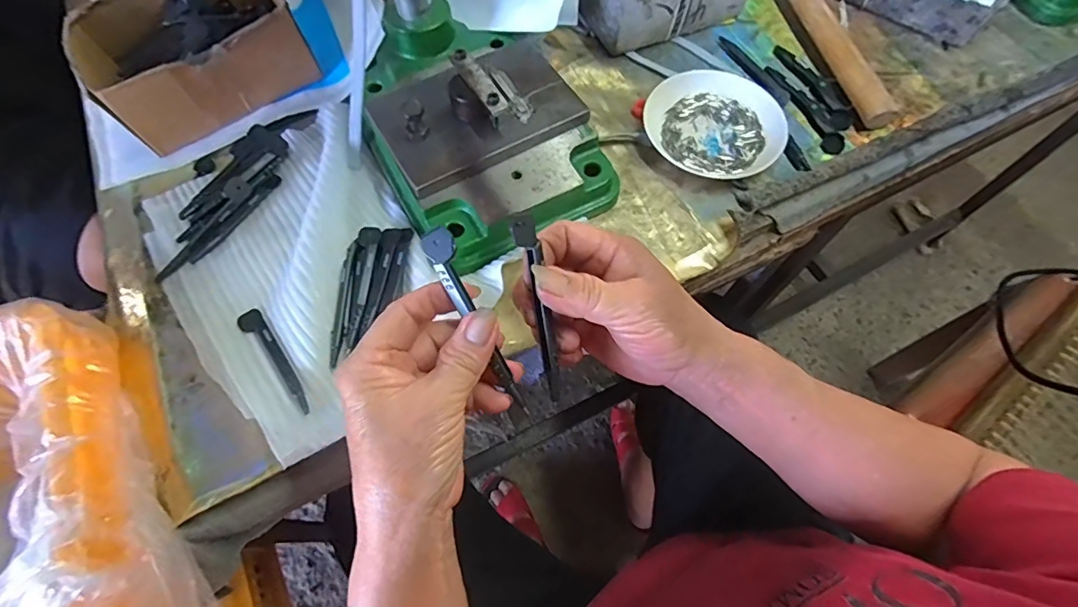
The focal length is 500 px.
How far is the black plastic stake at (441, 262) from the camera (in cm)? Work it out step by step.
Edge pixels: (427, 232), (528, 413)
Real span ~ 10.4 cm
Apparent span = sqrt((528 - 427)**2 + (413 - 232)**2) = 207 px
Distance from the camera = focal length * real span / apparent span = 500 * 10.4 / 207 = 25.1 cm
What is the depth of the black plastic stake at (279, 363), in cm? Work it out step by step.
Edge pixels: (244, 312), (309, 411)
Real span ~ 8.3 cm
Apparent span = sqrt((309 - 244)**2 + (411 - 312)**2) = 118 px
Distance from the camera = focal length * real span / apparent span = 500 * 8.3 / 118 = 35.2 cm
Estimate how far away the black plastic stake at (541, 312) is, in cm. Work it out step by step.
Edge pixels: (514, 216), (559, 400)
Real span ~ 9.7 cm
Apparent span = sqrt((559 - 514)**2 + (400 - 216)**2) = 189 px
Distance from the camera = focal length * real span / apparent span = 500 * 9.7 / 189 = 25.7 cm
